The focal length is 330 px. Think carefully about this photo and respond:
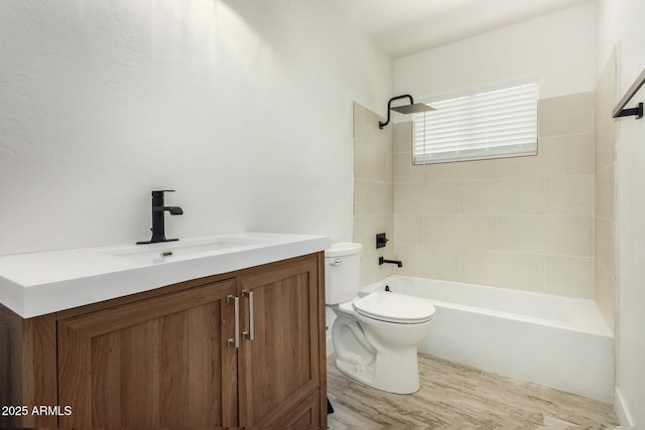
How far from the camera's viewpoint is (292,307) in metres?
1.29

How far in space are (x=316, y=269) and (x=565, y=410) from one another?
1.57 metres

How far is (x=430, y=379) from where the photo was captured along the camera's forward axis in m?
2.06

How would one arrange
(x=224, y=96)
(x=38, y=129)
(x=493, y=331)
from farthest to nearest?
(x=493, y=331) → (x=224, y=96) → (x=38, y=129)

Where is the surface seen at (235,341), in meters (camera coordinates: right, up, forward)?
(-0.27, -0.40, 1.03)

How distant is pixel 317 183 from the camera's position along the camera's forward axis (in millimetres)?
2264

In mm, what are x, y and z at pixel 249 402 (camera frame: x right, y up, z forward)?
(-243, -624, 1092)

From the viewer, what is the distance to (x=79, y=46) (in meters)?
1.14

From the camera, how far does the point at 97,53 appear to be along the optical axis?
1.19 m

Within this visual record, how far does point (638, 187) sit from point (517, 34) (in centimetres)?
185

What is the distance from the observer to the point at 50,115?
1.08m

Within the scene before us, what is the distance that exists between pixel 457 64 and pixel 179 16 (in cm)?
237

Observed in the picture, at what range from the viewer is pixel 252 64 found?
179 cm

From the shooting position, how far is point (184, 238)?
57.6 inches

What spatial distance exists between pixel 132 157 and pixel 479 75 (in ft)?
9.03

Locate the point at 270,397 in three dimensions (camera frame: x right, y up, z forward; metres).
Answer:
(-0.19, -0.66, 1.19)

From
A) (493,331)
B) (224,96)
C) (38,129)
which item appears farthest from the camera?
(493,331)

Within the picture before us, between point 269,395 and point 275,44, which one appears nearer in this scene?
point 269,395

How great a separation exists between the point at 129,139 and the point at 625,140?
225cm

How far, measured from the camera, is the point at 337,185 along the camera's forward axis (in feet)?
8.02

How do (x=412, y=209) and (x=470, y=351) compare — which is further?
(x=412, y=209)

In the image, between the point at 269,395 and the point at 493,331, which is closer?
the point at 269,395

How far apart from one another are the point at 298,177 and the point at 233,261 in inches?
45.2
